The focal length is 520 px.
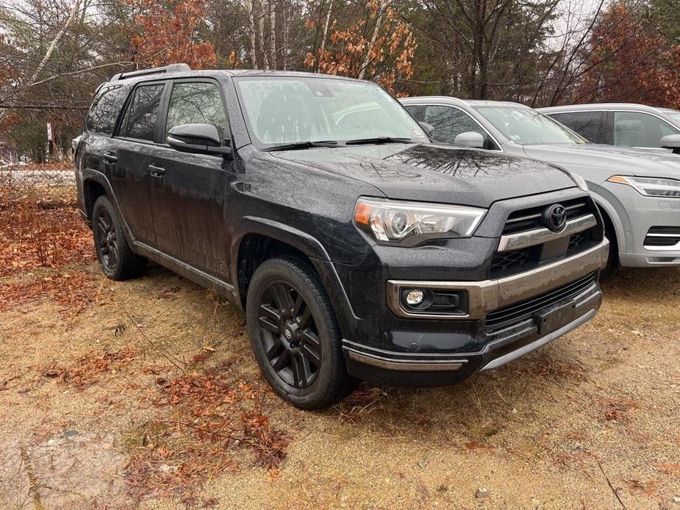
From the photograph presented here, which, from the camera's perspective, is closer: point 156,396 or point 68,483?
point 68,483

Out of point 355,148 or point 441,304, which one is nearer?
point 441,304

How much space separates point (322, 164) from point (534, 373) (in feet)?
6.11

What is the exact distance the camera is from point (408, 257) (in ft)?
7.55

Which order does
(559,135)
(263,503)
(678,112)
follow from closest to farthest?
(263,503)
(559,135)
(678,112)

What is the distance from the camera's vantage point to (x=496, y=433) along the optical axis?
8.80 feet

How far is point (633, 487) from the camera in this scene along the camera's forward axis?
2285mm

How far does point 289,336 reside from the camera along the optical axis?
2.86 metres

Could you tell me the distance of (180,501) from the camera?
2258mm

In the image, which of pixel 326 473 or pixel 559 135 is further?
pixel 559 135

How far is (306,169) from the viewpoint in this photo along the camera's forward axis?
108 inches

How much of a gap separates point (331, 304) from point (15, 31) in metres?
8.95

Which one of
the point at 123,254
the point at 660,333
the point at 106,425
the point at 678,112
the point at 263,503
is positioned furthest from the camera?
the point at 678,112

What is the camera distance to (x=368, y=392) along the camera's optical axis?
306 centimetres

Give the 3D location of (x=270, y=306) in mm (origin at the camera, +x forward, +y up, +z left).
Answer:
(2994, -298, 402)

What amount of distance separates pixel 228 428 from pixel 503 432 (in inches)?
56.5

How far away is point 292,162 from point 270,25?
9678 mm

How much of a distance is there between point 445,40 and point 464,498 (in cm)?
1214

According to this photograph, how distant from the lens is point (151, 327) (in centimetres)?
409

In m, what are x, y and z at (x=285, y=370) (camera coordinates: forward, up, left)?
(3.02, -0.67, 0.32)

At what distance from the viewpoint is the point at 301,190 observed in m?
2.67

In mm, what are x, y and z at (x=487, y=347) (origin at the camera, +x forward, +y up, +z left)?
(2381, -422, -676)

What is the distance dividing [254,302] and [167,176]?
134cm
